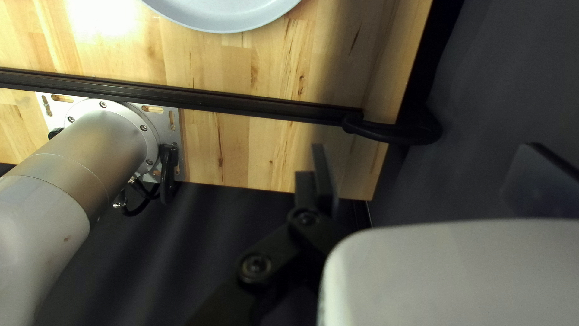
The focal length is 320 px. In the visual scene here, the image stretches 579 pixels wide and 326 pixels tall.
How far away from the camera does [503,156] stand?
1.137 feet

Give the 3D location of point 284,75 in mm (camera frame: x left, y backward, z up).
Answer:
(3, -390, 105)

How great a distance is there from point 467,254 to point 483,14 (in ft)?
1.422

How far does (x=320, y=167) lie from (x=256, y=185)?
0.375 metres

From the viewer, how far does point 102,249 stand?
1.915ft

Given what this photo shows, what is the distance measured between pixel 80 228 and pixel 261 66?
0.849 feet

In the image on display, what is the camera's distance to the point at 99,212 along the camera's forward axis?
0.342 m

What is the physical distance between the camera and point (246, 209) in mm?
661

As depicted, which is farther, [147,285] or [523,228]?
[147,285]

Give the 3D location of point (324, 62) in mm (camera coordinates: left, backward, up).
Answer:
(-45, -379, 117)

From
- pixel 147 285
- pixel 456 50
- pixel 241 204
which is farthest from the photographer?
pixel 241 204

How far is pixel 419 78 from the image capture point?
501 millimetres

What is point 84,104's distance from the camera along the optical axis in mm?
417

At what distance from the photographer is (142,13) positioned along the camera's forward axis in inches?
14.17

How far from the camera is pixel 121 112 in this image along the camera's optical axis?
415 mm

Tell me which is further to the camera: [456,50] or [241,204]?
[241,204]

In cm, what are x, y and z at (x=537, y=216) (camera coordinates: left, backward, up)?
(-10.0, -12.7, -2.2)

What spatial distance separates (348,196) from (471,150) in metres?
0.178

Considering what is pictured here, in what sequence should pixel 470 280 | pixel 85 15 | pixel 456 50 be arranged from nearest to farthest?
pixel 470 280
pixel 85 15
pixel 456 50

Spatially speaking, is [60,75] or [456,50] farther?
[456,50]

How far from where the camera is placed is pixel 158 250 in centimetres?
58.8

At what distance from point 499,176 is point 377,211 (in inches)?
13.24

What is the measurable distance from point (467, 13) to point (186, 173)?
451 mm
